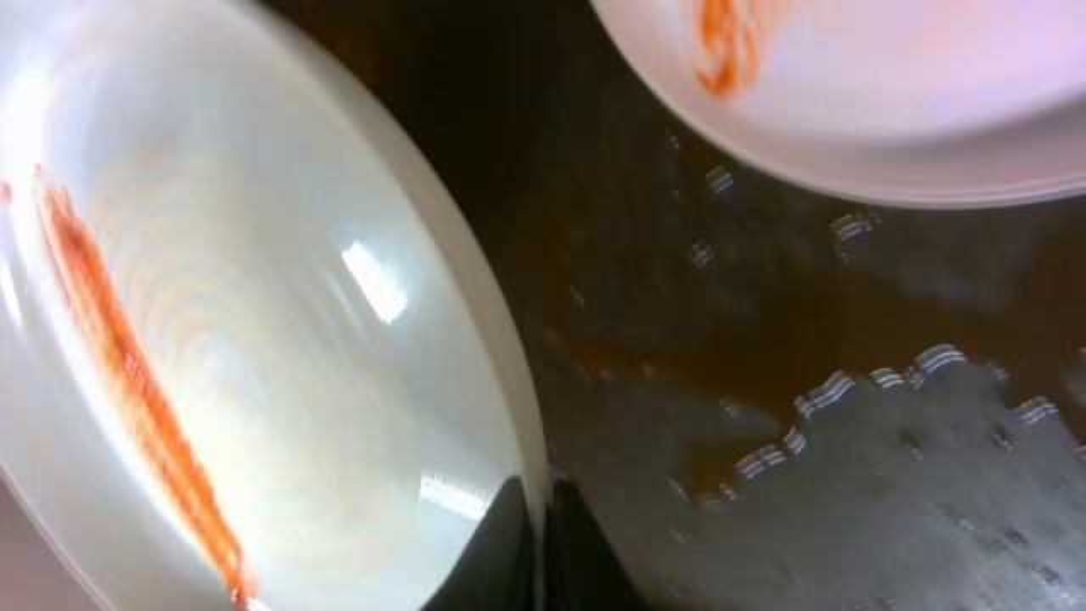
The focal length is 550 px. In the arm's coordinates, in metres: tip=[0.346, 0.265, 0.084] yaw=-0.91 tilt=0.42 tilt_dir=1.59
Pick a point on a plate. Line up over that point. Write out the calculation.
Plate: pixel (336, 493)
Going straight down, the gripper lands at: (634, 362)
Offset right in the image ≈ -0.056 m
Offset up in the image ≈ -0.016 m
Image right, in the arm's axes = (cos(yaw), sin(yaw)) = (cos(-0.91), sin(-0.91)) = (0.614, -0.790)
Image up, in the arm's axes = (-sin(yaw), cos(yaw)) = (0.790, 0.614)
Move = offset right * image right + offset up * image up = -0.056 * (0.614, -0.790) + (-0.016) * (0.790, 0.614) = (-0.047, 0.034) m
New position = tip + move = (0.346, 0.265) + (-0.047, 0.034) = (0.299, 0.299) m
Length of the move = sqrt((-0.047)^2 + 0.034^2) = 0.058 m
Lined up already (within 0.02 m)? 0.058 >= 0.02, so no
